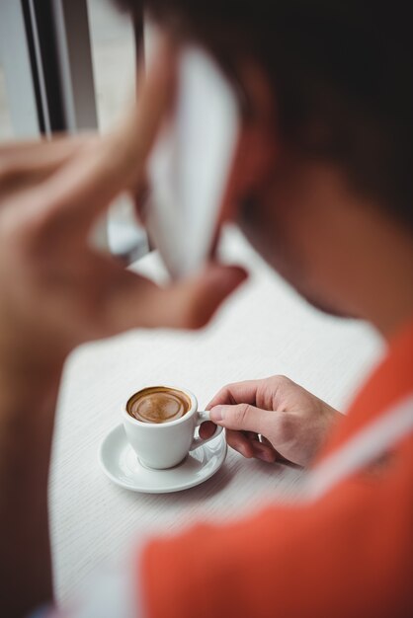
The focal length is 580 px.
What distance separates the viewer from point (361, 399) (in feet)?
1.06

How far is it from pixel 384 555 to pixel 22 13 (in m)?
1.08

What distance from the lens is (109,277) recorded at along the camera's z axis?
1.16ft

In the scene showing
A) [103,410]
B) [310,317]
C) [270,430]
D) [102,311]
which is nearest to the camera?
[102,311]

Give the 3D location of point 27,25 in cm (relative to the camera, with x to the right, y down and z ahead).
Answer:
(-32, -51, 105)

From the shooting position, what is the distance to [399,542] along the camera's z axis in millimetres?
267

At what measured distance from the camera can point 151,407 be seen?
670 mm

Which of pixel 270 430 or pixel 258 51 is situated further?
pixel 270 430

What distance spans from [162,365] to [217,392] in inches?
6.1

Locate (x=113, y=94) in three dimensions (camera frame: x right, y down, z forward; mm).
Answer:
(-230, -529, 1440)

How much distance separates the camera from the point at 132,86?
0.34 meters

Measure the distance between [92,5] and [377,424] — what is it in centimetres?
110

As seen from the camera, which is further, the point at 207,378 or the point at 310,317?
the point at 310,317

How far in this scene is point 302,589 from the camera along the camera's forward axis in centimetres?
27

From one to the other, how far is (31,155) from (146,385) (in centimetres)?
48

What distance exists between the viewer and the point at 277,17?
10.9 inches

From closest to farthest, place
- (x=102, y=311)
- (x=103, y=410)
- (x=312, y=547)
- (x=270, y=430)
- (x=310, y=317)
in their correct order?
(x=312, y=547) → (x=102, y=311) → (x=270, y=430) → (x=103, y=410) → (x=310, y=317)

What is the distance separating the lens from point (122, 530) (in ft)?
1.91

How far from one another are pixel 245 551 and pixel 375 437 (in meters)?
0.08

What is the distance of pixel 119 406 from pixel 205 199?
0.53m

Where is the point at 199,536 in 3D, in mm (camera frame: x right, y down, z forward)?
(-4, 117, 301)

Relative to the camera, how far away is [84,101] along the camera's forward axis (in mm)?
1160

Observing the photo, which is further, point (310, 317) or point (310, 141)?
point (310, 317)
